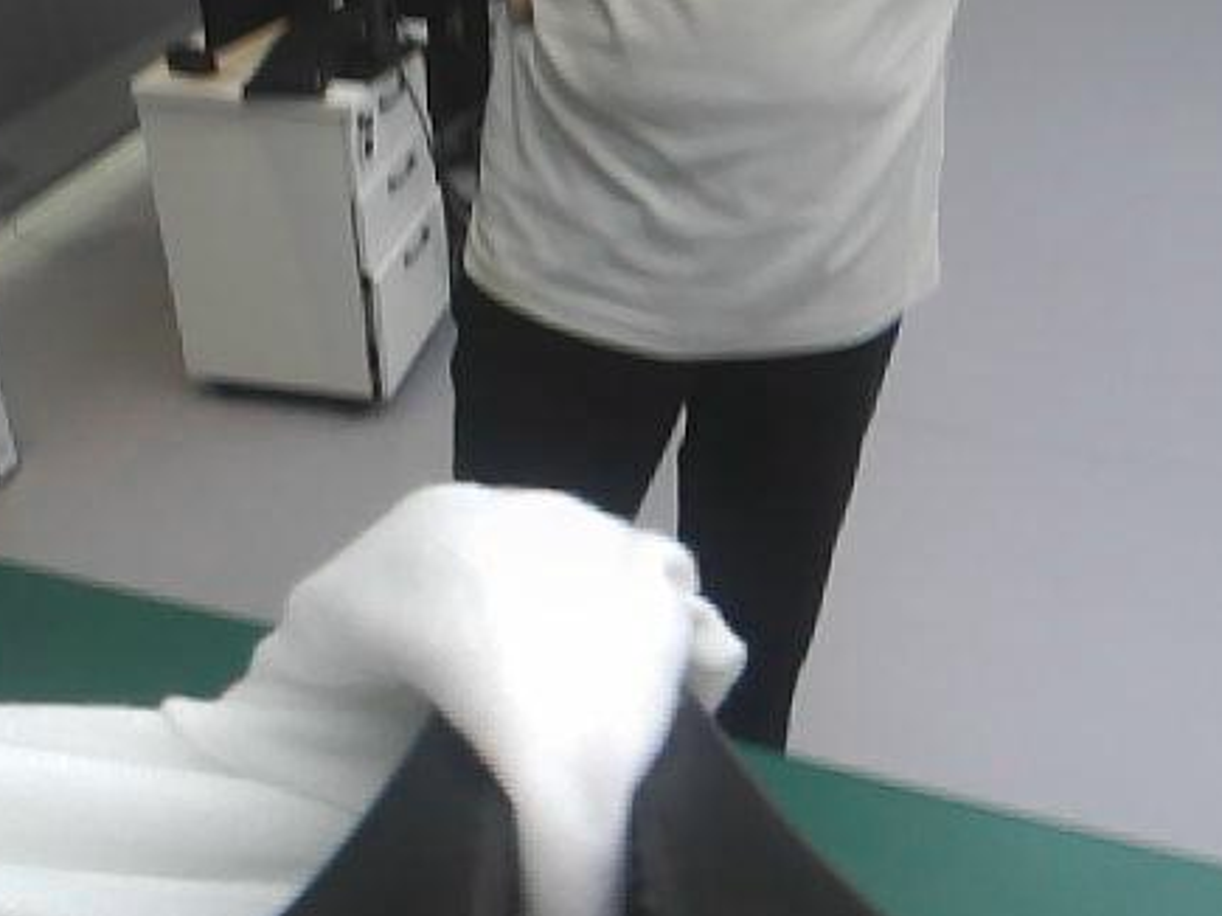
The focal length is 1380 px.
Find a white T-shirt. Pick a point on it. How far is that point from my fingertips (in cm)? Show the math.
Where the fingertips would meet: pixel (554, 740), depth ≈ 12.2 cm
White T-shirt: pixel (714, 158), depth ≈ 106.5 cm
Forward = object depth - fingertip depth = 106.5 - 12.2 = 94.3 cm
Right of the fingertips ≈ 13.3 cm
Down from the fingertips ≈ -19.9 cm
Straight-line distance = sqrt(forward^2 + right^2 + down^2) = sqrt(94.3^2 + 13.3^2 + (-19.9)^2) = 97.3 cm
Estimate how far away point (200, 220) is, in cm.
236.3
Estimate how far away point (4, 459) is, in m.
2.311
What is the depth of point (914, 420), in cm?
232.6
